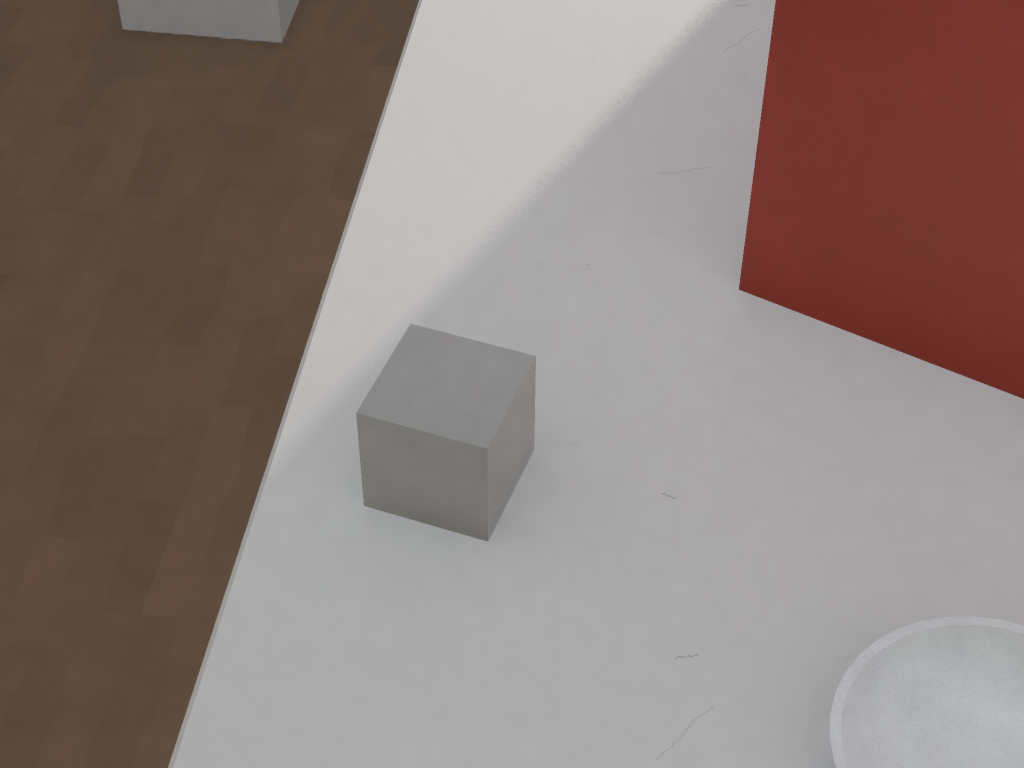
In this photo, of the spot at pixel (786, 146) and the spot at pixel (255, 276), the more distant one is the spot at pixel (255, 276).
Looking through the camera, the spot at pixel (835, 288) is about 0.602 m away.
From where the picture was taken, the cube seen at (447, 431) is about 0.517 m away.
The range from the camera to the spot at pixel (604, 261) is 0.637 m.
